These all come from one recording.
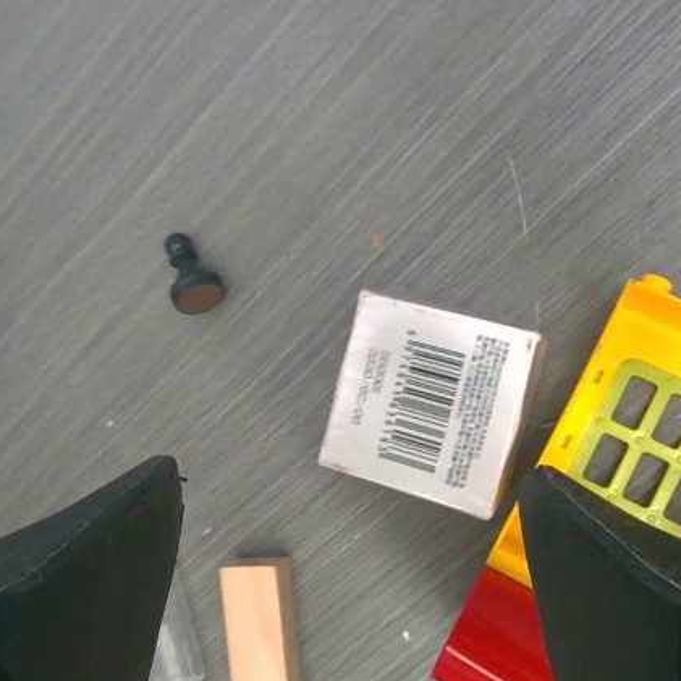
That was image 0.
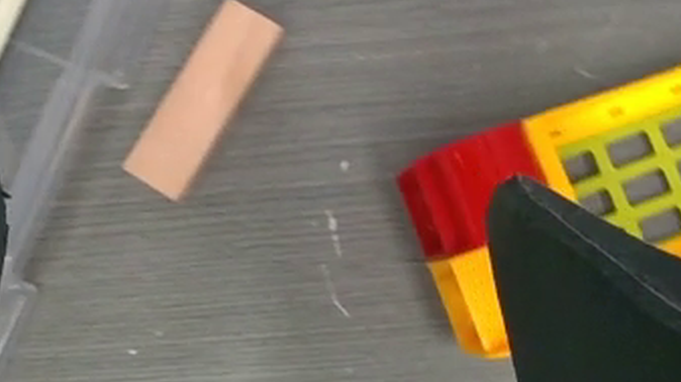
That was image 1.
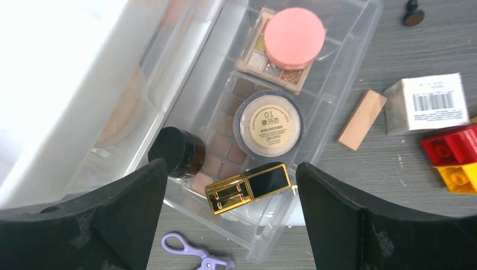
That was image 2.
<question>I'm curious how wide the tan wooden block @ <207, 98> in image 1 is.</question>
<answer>About 2.5 centimetres across.</answer>
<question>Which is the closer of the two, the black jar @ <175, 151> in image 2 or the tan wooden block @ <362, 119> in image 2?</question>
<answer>Looks like the black jar.</answer>
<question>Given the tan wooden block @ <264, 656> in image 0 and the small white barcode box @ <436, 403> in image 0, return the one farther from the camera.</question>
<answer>The tan wooden block is deeper.</answer>
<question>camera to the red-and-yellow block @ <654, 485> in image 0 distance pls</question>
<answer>23.4 centimetres or so.</answer>
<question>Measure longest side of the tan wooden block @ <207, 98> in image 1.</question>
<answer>It's about 7.6 centimetres long.</answer>
